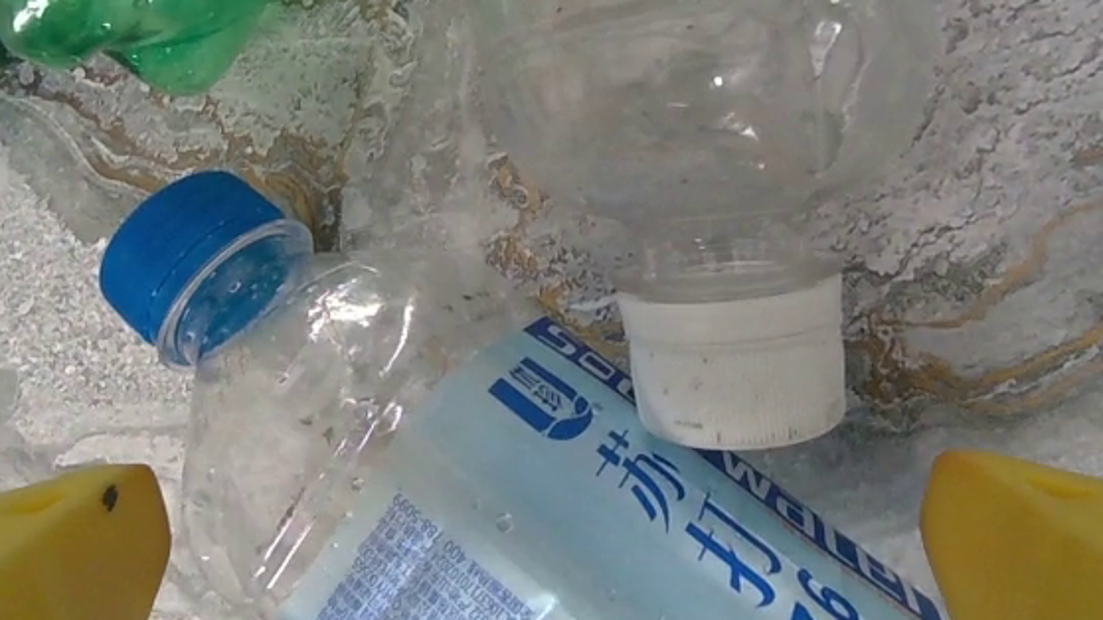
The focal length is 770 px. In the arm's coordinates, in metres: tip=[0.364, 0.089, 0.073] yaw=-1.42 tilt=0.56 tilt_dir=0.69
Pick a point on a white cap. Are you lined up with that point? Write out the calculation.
White cap: at (734, 376)
Going straight down, the gripper lands at: (553, 487)
Offset right in the picture ~ 0.022 m
Offset up in the picture ~ 0.013 m
Picture right, in the arm's axes = (cos(yaw), sin(yaw)) = (cos(-1.42), sin(-1.42)) = (0.150, -0.989)
Picture up, in the arm's axes = (-sin(yaw), cos(yaw)) = (0.989, 0.150)
Move = offset right * picture right + offset up * picture up = 0.022 * (0.150, -0.989) + 0.013 * (0.989, 0.150) = (0.016, -0.020) m
Goal = tip + move = (0.364, 0.089) + (0.016, -0.020) = (0.380, 0.069) m
Length of the move = sqrt(0.016**2 + (-0.020)**2) = 0.026 m
Lined up (within 0.02 m)? 0.026 >= 0.02, so no
